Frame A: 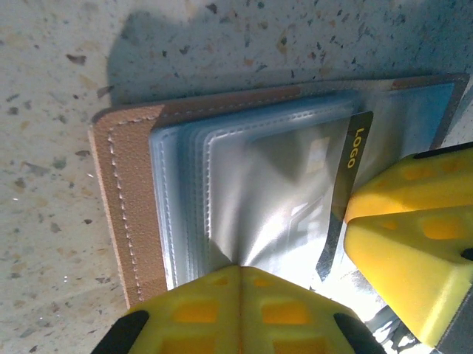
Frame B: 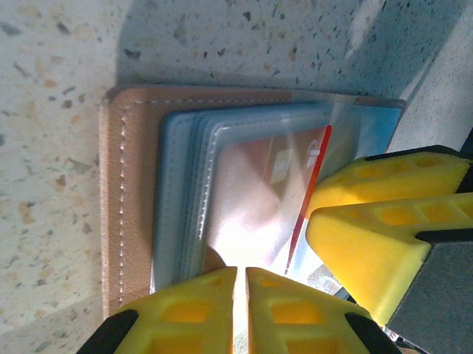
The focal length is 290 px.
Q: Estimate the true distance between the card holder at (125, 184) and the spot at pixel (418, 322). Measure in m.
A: Approximately 0.099m
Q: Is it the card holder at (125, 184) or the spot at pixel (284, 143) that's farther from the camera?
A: The spot at pixel (284, 143)
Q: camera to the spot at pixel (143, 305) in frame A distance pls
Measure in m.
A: Approximately 0.066m
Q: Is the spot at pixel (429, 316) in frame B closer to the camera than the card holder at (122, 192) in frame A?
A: No
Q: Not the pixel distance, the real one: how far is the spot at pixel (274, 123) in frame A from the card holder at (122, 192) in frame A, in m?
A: Approximately 0.042m
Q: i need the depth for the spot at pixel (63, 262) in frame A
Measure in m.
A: Approximately 0.072m
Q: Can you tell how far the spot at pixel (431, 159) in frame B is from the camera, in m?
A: Approximately 0.123m
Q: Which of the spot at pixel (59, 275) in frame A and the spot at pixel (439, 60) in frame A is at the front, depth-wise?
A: The spot at pixel (59, 275) in frame A
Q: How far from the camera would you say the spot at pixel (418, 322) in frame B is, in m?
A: Approximately 0.092m
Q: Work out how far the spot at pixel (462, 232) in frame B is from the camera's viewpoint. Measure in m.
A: Approximately 0.080m
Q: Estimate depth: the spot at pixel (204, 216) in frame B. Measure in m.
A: Approximately 0.074m
